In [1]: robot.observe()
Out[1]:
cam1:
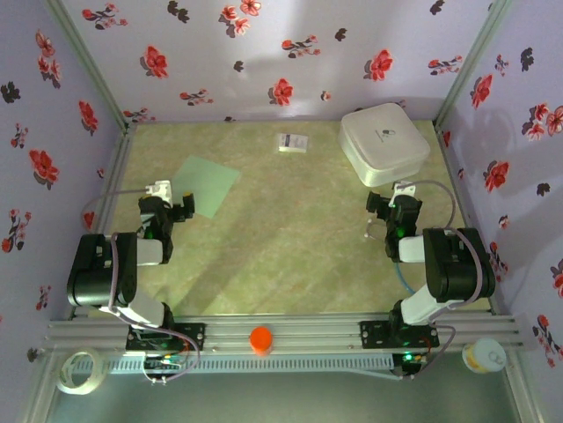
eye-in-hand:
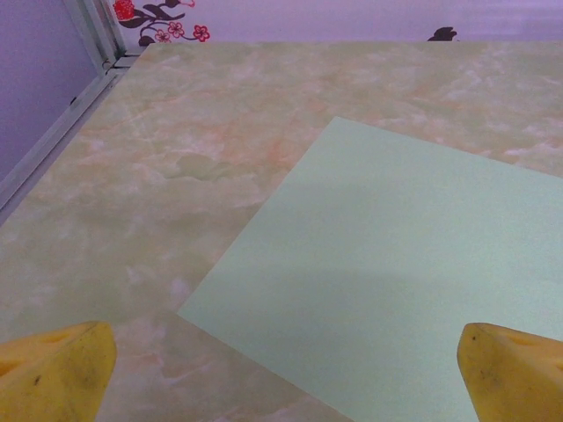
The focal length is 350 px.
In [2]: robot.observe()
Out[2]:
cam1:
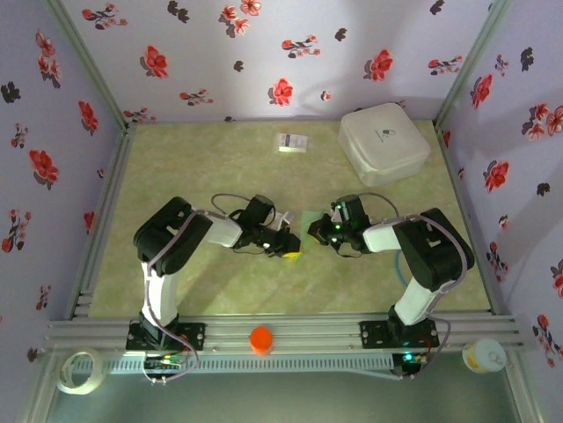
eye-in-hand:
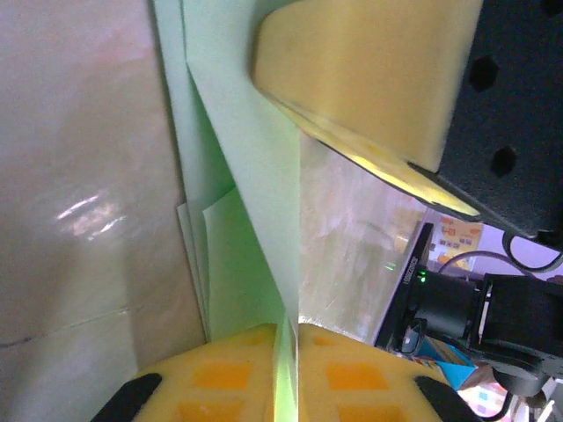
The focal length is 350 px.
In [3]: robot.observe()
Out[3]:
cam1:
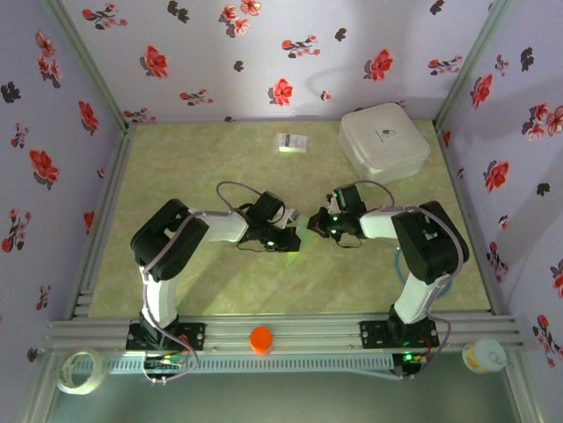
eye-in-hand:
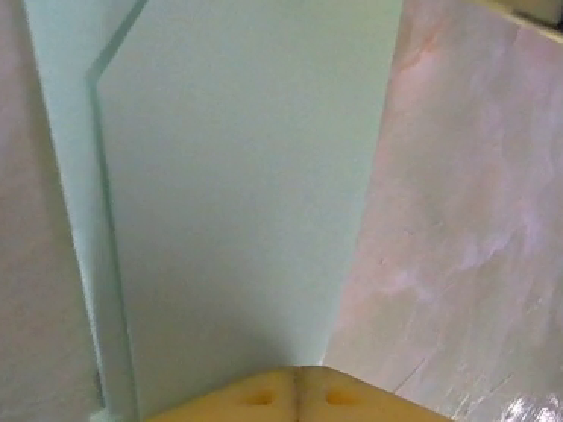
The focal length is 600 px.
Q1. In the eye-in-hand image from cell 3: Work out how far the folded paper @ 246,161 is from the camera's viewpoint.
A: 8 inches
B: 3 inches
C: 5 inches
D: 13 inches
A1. B

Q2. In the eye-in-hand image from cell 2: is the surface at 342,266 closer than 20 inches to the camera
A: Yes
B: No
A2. A

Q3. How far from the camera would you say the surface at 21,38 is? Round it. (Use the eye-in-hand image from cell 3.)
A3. 2 inches

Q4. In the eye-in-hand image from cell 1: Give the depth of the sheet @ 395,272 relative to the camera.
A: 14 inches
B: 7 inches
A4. B

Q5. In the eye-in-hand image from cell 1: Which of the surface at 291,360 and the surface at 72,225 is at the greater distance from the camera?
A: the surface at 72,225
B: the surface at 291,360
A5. A

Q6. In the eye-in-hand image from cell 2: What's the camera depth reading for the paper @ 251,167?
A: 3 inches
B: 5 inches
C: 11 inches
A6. A

